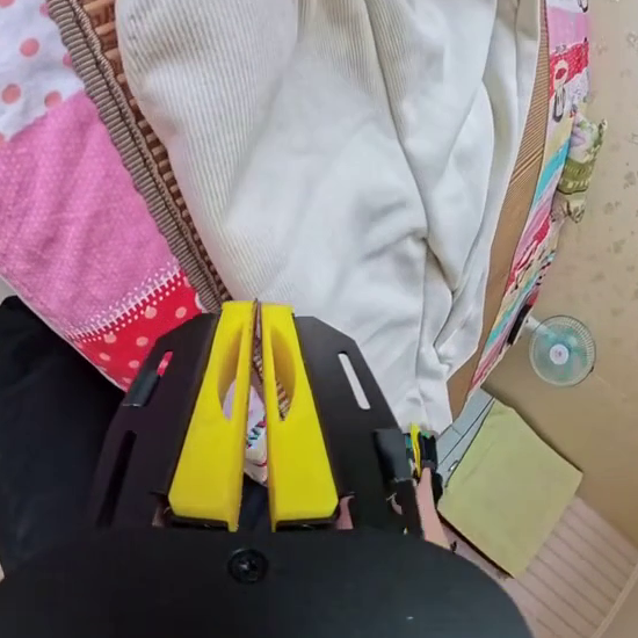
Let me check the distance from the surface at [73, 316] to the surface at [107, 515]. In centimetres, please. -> It comes to 12.9cm.
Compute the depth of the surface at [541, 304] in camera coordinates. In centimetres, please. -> 146.0cm from the camera.
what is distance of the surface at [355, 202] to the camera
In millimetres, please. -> Somewhere near 207mm.
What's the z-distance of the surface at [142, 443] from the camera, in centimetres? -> About 6.7cm.
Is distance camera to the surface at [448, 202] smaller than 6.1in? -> no
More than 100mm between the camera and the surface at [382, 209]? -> yes
